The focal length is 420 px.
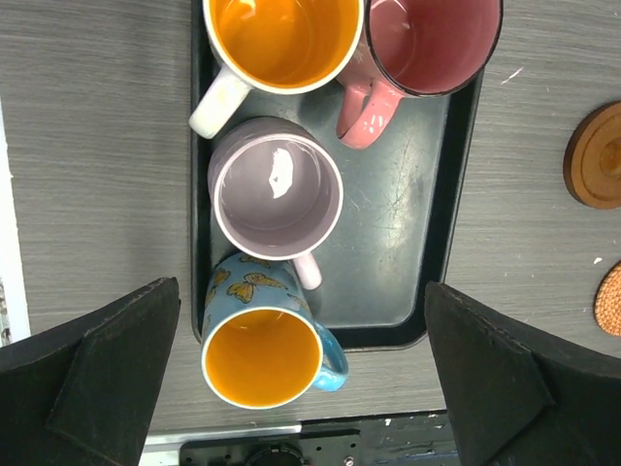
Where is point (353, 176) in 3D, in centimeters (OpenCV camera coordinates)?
(4.0, -5.2, 38.8)

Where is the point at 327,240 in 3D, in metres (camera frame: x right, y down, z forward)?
(0.016, 0.007, 0.402)

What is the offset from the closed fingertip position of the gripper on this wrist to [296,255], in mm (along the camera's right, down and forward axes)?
(-7, -2, 156)

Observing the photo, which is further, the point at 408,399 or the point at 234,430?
the point at 408,399

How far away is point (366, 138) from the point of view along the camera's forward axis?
0.270 metres

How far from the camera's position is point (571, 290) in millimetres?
483

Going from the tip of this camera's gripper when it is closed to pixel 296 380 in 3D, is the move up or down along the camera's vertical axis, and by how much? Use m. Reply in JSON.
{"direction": "down", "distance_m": 0.092}

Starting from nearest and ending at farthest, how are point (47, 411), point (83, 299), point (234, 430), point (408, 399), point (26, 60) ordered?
1. point (47, 411)
2. point (26, 60)
3. point (83, 299)
4. point (234, 430)
5. point (408, 399)

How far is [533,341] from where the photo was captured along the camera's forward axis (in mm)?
89

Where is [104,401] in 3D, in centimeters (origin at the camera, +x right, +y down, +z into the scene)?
(-4.7, 3.8, 9.4)

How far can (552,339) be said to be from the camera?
91mm

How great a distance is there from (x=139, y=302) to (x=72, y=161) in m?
0.277

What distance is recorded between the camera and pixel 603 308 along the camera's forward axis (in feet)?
1.621

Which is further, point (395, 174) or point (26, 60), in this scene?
point (395, 174)

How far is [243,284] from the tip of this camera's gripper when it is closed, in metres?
0.173

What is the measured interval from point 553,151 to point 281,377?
345 millimetres

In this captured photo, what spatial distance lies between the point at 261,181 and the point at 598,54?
34.3cm

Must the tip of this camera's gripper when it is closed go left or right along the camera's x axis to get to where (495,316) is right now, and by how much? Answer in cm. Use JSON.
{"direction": "right", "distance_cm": 5.0}

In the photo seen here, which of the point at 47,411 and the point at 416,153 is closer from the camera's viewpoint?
the point at 47,411

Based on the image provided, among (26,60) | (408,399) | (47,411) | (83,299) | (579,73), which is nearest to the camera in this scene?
(47,411)

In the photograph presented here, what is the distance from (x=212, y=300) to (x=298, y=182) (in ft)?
0.414

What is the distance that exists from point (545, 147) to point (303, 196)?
0.827ft

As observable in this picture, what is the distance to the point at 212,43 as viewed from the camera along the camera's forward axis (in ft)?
0.732

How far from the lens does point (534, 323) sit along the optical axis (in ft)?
1.597

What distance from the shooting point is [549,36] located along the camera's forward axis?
0.385m

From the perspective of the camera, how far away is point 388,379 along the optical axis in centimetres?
46.9

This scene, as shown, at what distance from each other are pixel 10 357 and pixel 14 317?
0.374 metres
